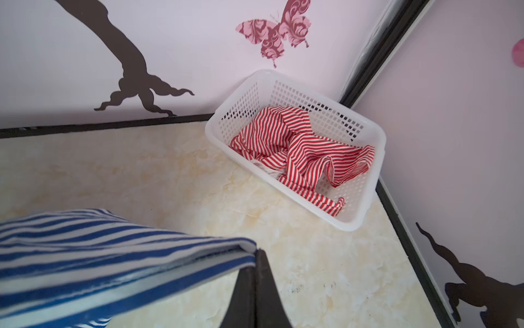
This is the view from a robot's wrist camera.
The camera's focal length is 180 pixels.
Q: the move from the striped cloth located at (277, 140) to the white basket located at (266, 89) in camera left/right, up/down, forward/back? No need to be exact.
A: left 27 millimeters, up 140 millimeters, forward 34 millimeters
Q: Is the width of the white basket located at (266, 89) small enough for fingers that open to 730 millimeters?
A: yes
